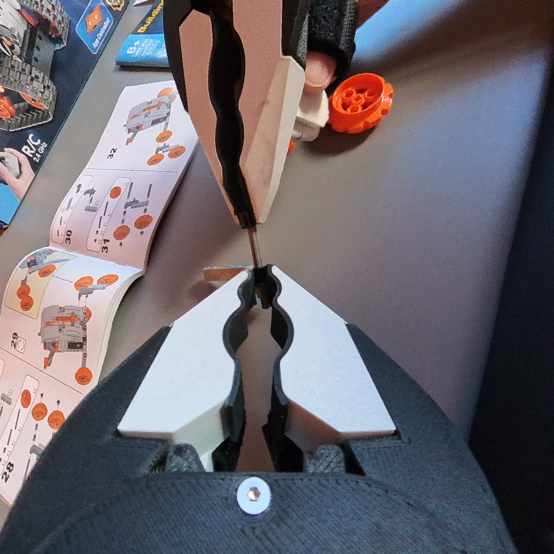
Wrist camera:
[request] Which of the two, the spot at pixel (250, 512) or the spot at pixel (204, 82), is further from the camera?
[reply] the spot at pixel (204, 82)
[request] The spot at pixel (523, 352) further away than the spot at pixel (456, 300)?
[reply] no
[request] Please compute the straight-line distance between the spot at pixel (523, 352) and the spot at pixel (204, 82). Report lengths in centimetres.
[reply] 18.1 centimeters
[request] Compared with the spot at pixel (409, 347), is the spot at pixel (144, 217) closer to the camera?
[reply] no
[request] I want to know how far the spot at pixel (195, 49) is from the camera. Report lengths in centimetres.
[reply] 14.4 centimeters
